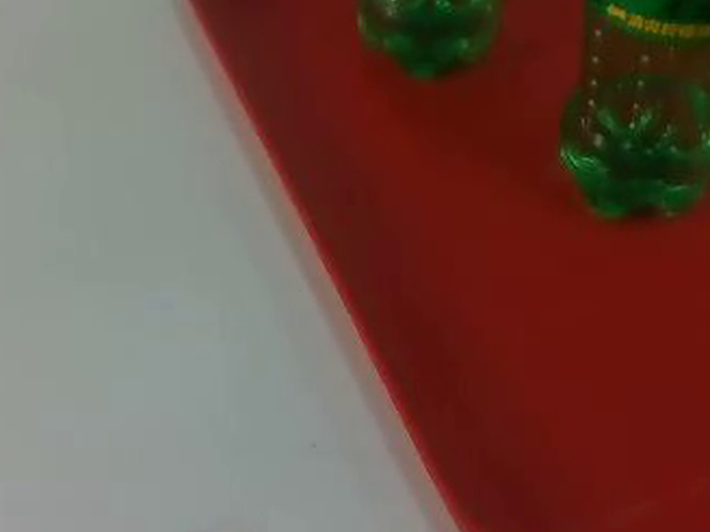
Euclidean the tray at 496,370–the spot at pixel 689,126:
11.5 centimetres
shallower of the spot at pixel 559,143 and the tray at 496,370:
the tray at 496,370
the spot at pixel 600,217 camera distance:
52.6 centimetres
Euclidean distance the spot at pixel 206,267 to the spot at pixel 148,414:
7.0 centimetres
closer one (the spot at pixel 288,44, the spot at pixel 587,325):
the spot at pixel 587,325
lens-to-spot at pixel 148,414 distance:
46.8 centimetres
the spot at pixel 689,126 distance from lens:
49.3 centimetres
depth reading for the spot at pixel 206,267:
51.2 centimetres
